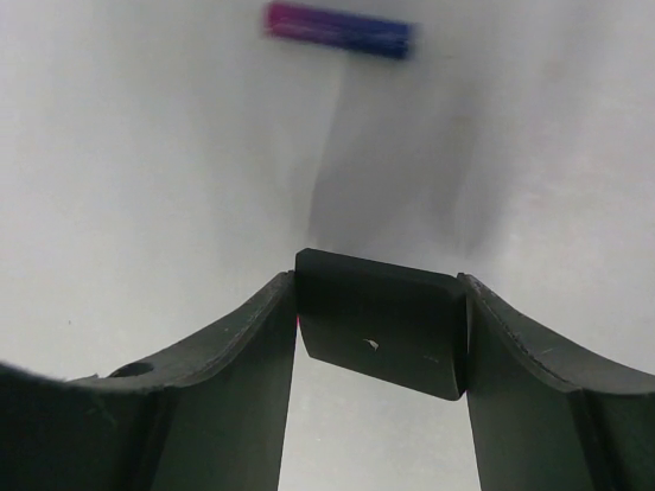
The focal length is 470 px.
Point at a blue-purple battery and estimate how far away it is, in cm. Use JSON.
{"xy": [357, 33], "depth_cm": 13.0}
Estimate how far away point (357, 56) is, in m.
0.140
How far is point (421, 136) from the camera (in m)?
0.146
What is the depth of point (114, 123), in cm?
15.7
